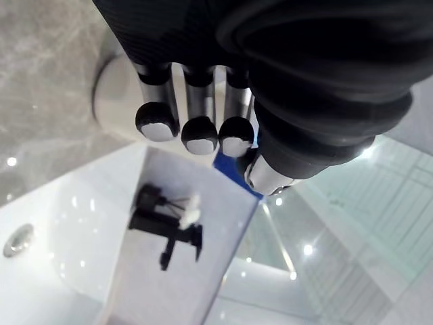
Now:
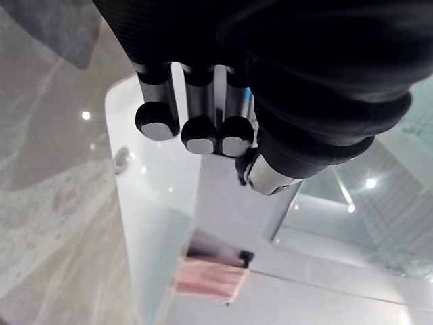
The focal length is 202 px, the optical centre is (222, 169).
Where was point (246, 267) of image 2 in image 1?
out of view
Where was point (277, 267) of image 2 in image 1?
out of view
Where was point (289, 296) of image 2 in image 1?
out of view
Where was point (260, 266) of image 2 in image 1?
out of view
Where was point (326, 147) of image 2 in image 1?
on the gripper
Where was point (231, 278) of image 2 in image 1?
out of view
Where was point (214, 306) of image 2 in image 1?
out of view
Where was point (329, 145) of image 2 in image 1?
on the gripper
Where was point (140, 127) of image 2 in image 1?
on the gripper
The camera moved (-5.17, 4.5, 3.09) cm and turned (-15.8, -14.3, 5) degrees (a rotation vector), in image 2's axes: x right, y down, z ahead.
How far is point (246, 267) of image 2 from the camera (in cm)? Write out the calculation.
Match in image 1: out of view, so can't triangulate
Estimated depth ~ 82.5 cm
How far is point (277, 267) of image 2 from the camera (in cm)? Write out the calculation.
Match in image 1: out of view, so can't triangulate
Estimated depth ~ 83.4 cm
